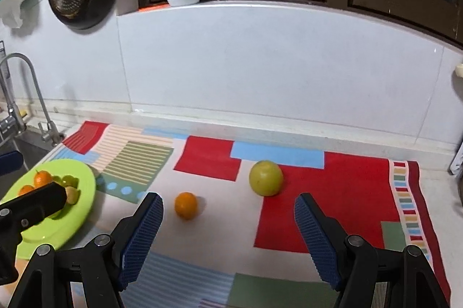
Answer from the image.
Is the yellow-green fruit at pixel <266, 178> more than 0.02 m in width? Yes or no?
Yes
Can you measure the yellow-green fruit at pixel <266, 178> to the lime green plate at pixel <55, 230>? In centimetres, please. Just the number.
31.6
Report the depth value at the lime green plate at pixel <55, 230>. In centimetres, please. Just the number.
22.6
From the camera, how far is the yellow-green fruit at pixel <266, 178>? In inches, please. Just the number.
11.3
